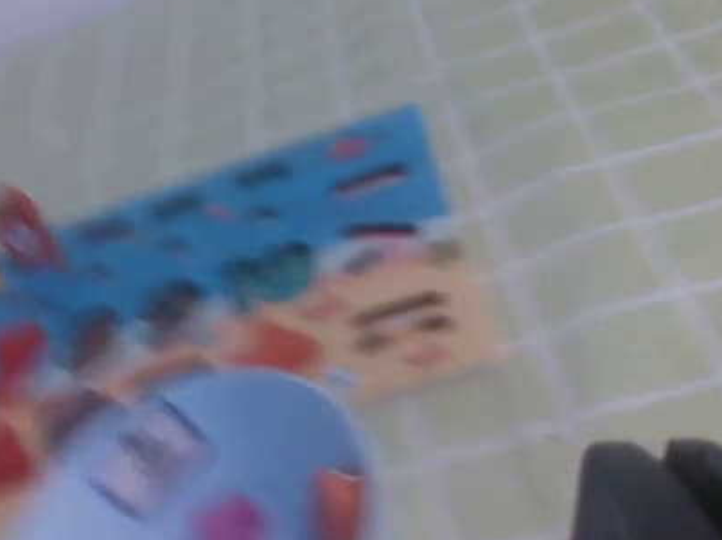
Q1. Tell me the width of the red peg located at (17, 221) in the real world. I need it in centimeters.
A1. Looks like 2.5 cm.

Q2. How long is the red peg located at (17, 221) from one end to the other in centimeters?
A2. around 4.1 cm

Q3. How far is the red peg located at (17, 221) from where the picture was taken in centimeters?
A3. Close to 52.5 cm.

